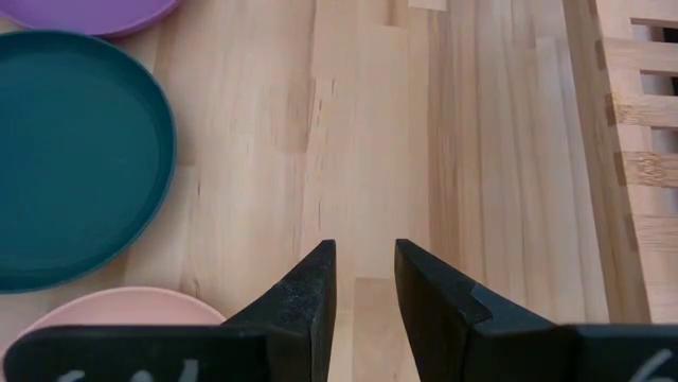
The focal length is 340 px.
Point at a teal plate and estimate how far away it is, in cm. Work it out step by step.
Position in the image: (88, 136)
Endpoints: (87, 37), (87, 273)
Span in pixels = 273 − 37 = 236 px
True span ≈ 18.6 cm
Distance from the camera = focal length × true span ÷ span in pixels = 340 × 18.6 ÷ 236 = 26.8 cm
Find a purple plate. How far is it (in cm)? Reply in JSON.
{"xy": [97, 17], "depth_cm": 29.8}
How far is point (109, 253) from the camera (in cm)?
24.6
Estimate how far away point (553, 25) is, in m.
0.369
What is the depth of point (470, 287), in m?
0.072
